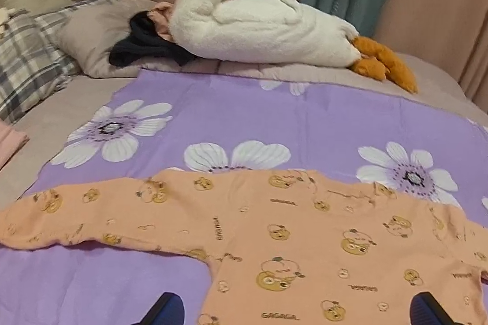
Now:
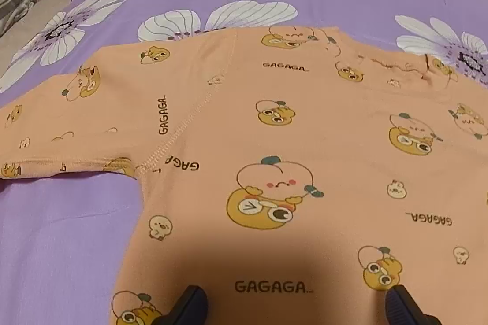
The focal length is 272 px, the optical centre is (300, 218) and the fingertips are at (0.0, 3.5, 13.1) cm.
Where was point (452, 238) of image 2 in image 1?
[377, 298]
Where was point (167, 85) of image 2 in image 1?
[216, 208]
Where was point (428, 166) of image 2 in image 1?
[365, 260]
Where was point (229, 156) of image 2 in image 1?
[256, 255]
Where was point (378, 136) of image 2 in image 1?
[335, 245]
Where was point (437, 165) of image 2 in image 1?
[370, 260]
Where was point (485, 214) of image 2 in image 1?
[402, 284]
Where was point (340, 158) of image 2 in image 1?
[313, 258]
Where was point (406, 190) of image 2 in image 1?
[349, 274]
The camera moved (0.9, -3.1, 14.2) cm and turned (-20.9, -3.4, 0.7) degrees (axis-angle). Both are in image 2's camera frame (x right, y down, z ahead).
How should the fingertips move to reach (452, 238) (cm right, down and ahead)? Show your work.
Match in image 1: (377, 298)
Lens distortion: too large to triangulate
Depth by eye ≈ 14.7 cm
Right of the camera ≈ 9.3 cm
Down from the camera ≈ 1.2 cm
From the fingertips = (right, down, depth) - fingertips = (9.3, 1.2, 14.7) - (0.0, 3.5, 13.1) = (9.3, -2.3, 1.6) cm
Between the fingers? no
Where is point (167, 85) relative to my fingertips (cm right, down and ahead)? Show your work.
Match in image 1: (216, 208)
Lens distortion: too large to triangulate
Depth by eye ≈ 15.8 cm
Right of the camera ≈ -9.4 cm
Down from the camera ≈ -9.4 cm
From the fingertips = (right, down, depth) - fingertips = (-9.4, -9.4, 15.8) - (0.0, 3.5, 13.1) = (-9.4, -12.9, 2.7) cm
Between the fingers? no
